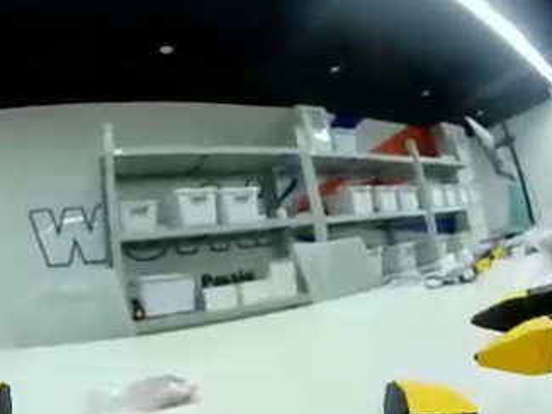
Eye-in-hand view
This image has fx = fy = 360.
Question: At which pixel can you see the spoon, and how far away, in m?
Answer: spoon not visible

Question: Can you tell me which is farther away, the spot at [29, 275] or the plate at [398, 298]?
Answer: can't see any plate

Question: Is the spot at [162, 265] nearer the camera than the spot at [413, 179], or is it the reverse?
Answer: the spot at [162, 265]

Question: Hey, which is nearer the camera, the spot at [311, 272] or the spot at [116, 119]?
Answer: the spot at [311, 272]

Question: Find the table and give the pixel.
Answer: [292, 384]

